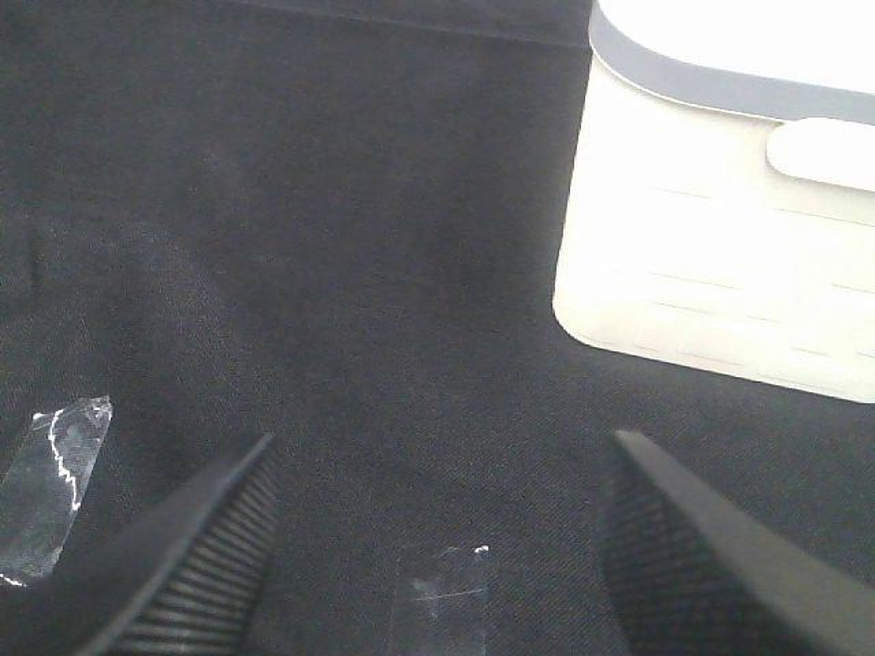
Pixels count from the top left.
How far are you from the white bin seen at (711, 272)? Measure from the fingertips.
Approx. 28.1 centimeters

